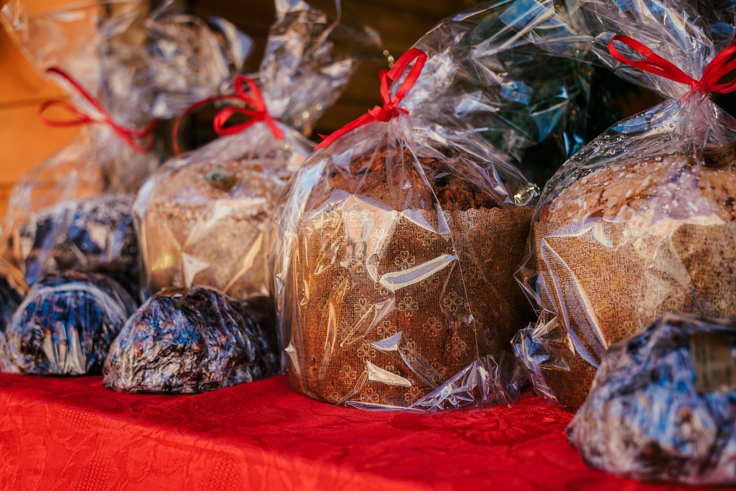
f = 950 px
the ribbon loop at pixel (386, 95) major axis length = 9 cm
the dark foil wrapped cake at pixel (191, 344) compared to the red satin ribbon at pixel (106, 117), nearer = the dark foil wrapped cake
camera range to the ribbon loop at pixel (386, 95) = 60 cm
